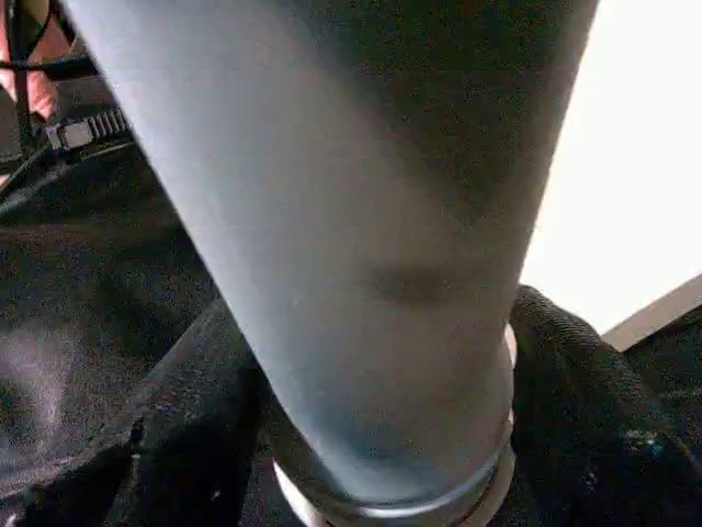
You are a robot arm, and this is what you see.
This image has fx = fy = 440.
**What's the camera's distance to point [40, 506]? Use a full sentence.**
Relative to the camera, point [40, 506] sits at a depth of 5.3 centimetres.

